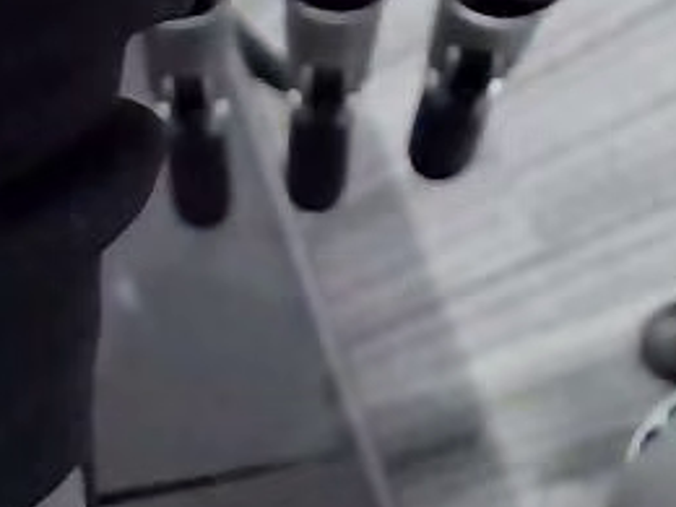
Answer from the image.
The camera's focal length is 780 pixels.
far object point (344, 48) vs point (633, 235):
point (633, 235)
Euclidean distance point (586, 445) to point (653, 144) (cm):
21.9
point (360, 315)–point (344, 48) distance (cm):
51.9
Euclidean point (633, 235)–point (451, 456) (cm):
21.5
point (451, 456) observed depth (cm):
61.8
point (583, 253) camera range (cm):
58.5
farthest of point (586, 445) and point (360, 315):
point (360, 315)
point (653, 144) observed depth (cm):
56.4
